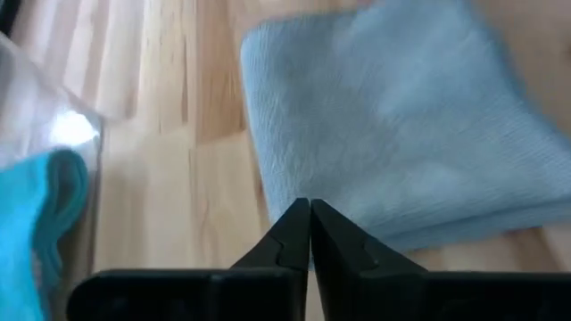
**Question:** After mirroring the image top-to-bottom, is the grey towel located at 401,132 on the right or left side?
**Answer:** right

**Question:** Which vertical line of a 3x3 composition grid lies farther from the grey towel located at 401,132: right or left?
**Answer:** left

